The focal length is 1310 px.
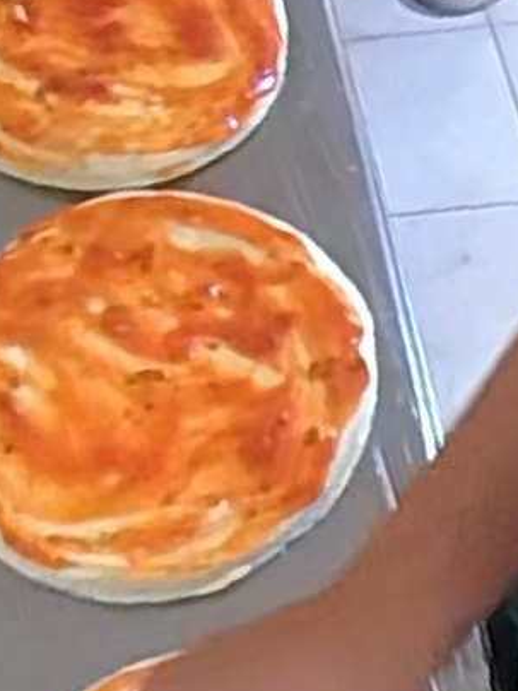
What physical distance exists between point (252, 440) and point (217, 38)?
0.239 meters

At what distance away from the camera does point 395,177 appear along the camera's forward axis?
64.57 inches

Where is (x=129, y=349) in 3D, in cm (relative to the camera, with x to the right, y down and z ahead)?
(-6.1, 0.2, 62.1)

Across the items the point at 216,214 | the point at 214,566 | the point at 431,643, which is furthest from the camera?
the point at 216,214

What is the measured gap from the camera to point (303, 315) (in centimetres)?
62.4

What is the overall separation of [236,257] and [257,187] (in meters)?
0.052

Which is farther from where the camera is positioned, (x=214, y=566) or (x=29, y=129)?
(x=29, y=129)

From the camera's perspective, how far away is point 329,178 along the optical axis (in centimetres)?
69.0

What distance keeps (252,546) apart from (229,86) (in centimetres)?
25.2

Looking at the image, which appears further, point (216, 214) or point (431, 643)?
point (216, 214)

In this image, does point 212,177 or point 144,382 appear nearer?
point 144,382

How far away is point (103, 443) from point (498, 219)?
1097 mm

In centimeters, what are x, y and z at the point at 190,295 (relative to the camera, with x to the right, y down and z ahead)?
(-3.3, -2.5, 63.6)

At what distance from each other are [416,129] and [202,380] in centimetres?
114.2

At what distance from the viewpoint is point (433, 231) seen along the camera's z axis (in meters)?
1.604

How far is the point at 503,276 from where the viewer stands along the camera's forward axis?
1570 millimetres

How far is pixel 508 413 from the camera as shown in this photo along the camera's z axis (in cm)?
40.4

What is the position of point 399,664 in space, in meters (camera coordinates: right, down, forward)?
(0.042, 0.094, 0.409)

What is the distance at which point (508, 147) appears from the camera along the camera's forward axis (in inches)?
65.74

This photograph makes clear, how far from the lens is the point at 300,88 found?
71.2cm

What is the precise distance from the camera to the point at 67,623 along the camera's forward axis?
58.5 cm

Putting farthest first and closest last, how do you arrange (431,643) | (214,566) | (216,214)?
(216,214), (214,566), (431,643)

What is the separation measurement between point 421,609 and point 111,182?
13.30 inches
